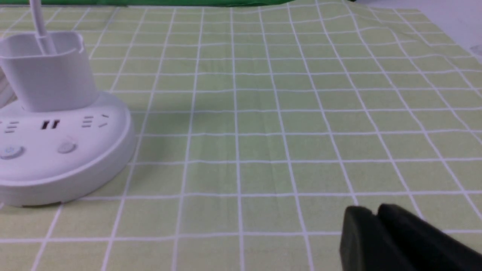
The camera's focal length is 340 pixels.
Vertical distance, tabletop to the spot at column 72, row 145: 3.3 cm
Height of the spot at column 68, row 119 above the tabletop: 3.2 cm
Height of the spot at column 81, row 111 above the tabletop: 3.3 cm
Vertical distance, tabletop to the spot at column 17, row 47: 8.4 cm
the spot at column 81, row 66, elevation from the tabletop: 7.1 cm
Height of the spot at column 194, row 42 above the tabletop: 0.0 cm
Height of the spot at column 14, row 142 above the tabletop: 3.3 cm
